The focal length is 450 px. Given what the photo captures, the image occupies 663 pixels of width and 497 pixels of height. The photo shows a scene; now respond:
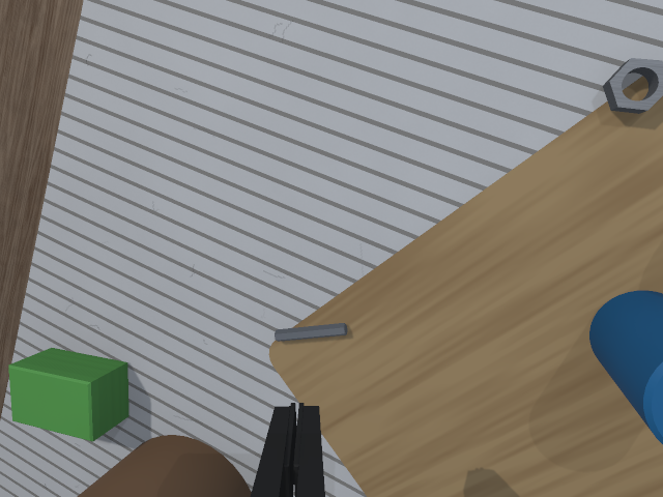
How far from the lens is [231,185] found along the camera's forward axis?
0.687ft

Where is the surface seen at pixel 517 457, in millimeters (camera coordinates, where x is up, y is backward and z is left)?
(-88, -190, -78)

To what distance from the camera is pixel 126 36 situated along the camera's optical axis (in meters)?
0.213

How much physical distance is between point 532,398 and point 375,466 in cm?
7.8

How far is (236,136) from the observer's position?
205mm

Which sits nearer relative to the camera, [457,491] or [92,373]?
[457,491]

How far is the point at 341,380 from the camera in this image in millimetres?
207

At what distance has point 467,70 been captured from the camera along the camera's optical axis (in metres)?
0.174

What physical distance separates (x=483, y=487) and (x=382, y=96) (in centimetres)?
17.2

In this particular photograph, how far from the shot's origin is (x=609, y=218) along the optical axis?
0.167 meters

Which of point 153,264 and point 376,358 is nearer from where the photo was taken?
point 376,358

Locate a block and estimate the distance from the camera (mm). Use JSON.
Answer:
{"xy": [69, 392], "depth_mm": 220}

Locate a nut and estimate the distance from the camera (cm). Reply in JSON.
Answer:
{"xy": [644, 69], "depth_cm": 15.3}

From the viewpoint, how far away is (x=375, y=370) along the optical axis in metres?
0.202

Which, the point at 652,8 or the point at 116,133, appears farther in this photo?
the point at 116,133

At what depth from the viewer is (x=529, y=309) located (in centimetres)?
18.0

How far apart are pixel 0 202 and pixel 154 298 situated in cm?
140.9

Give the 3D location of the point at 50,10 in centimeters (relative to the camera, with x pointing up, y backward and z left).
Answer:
(62.1, -117.7, 73.4)

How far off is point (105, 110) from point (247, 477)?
198 millimetres
